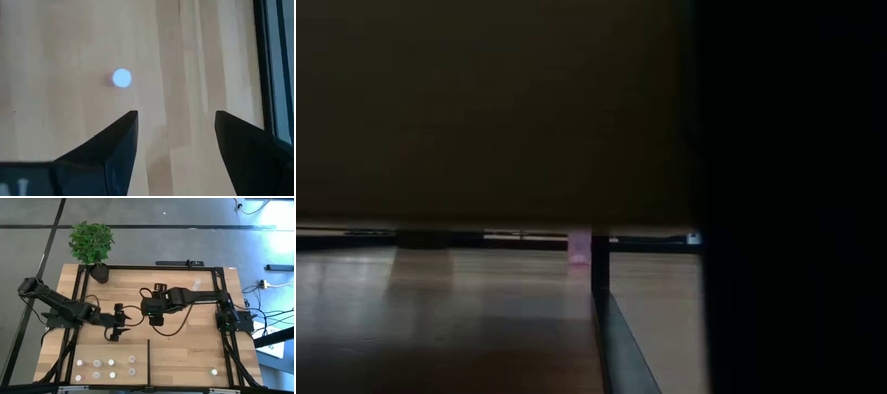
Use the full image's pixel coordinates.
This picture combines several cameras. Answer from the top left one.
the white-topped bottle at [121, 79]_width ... 28 millimeters.
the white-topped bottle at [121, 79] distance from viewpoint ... 283 millimeters.
